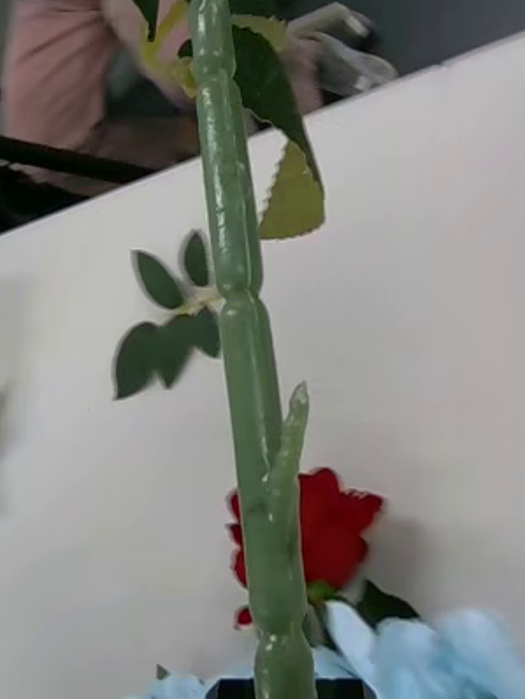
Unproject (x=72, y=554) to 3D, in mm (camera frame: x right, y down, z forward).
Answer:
(-151, 164, 552)

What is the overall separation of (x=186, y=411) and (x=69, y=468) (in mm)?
144

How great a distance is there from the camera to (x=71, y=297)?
2.221 feet

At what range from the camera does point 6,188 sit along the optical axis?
102.3 centimetres

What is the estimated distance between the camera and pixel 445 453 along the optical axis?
370 millimetres

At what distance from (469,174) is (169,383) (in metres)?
0.267

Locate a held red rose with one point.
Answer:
(236, 250)

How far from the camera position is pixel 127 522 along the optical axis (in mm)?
521

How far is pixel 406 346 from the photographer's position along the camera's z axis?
408mm

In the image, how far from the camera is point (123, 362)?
571 mm

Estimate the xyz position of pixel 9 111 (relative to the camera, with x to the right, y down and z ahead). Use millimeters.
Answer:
(-523, -493, 1438)

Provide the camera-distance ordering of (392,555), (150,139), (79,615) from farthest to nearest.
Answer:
(150,139) > (79,615) > (392,555)

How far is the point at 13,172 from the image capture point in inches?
40.26

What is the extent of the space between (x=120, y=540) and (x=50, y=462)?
0.130 metres

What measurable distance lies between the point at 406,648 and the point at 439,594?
6.5cm

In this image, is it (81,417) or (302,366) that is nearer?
(302,366)

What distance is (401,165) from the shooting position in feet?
1.487

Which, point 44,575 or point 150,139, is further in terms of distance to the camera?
point 150,139
